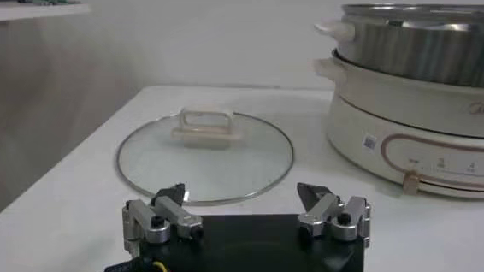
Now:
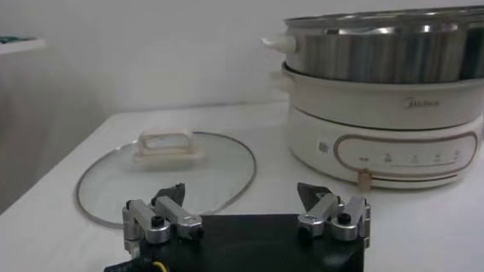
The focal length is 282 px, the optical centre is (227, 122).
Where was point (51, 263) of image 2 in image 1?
[96, 225]
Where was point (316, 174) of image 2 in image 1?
[358, 170]
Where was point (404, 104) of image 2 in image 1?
[471, 109]
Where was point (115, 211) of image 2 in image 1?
[156, 182]
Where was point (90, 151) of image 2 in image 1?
[126, 120]
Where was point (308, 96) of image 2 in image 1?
[360, 89]
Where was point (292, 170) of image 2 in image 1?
[332, 163]
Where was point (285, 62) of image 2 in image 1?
[336, 50]
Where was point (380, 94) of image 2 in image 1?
[445, 95]
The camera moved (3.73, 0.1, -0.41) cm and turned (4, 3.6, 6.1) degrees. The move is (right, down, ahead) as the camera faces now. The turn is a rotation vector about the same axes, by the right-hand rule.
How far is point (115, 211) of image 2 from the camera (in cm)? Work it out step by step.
Same point in image 1: (156, 182)
Lens distortion: small
Corrected for the turn = (156, 182) rotated by (-4, -3.6, -6.1) degrees = (143, 213)
Parallax in x = 143 - 115 = 28 px
Pixels from centre = 143 - 227 = -84 px
Depth = (focal length * move right - pixels from centre * move ahead) / parallax = (282 * 3.73 - (-84) * (-0.41)) / 28 = (1051.86 - 34.44) / 28 = 1017.42 / 28 = 36.3 cm
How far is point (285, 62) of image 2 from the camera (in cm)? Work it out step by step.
Same point in image 1: (336, 50)
Lens distortion: small
Corrected for the turn = (336, 50) rotated by (-4, -3.6, -6.1) degrees = (308, 62)
Parallax in x = 308 - 285 = 23 px
Pixels from centre = 308 - 227 = 81 px
Depth = (focal length * move right - pixels from centre * move ahead) / parallax = (282 * 3.73 - 81 * (-0.41)) / 23 = (1051.86 - (-33.21)) / 23 = 1085.07 / 23 = 47.2 cm
